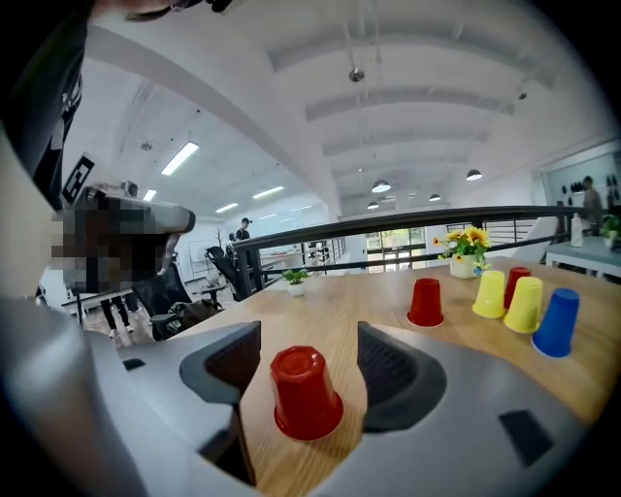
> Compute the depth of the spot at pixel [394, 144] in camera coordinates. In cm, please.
330.8 centimeters
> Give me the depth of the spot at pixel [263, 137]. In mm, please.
1327 millimeters
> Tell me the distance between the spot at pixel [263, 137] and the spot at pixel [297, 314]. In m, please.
1.790 meters
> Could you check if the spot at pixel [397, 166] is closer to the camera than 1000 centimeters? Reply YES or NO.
YES
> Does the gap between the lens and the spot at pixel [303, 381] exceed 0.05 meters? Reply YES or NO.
YES
